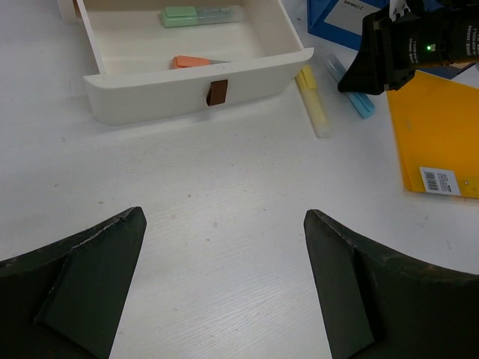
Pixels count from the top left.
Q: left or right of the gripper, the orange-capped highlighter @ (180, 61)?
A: left
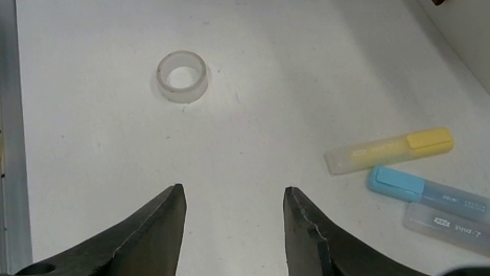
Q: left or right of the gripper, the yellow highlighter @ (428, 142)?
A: right
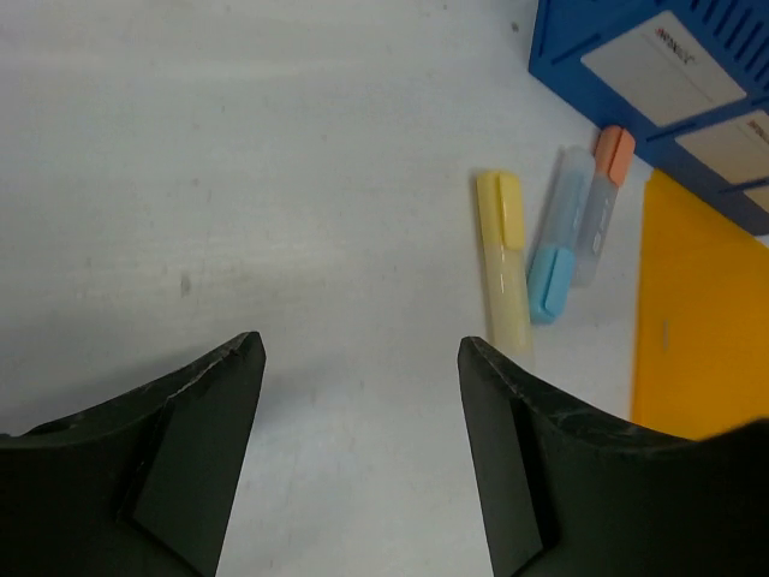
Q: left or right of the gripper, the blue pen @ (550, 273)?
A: right
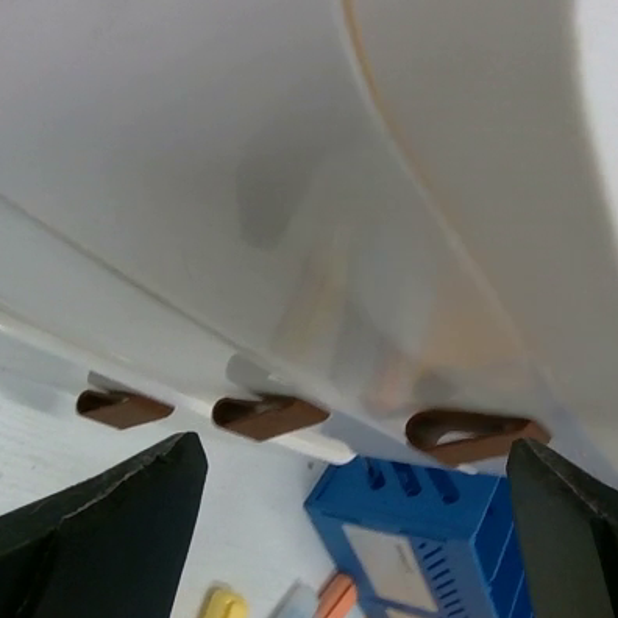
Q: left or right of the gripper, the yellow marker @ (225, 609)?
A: left
